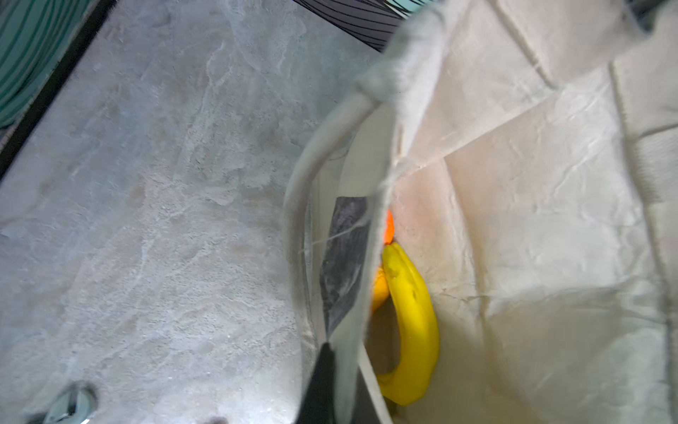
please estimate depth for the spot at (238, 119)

316mm

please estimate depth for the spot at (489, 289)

253mm

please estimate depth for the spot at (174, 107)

290mm

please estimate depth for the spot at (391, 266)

264mm

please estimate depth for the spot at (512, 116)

155mm

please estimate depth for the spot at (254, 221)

298mm

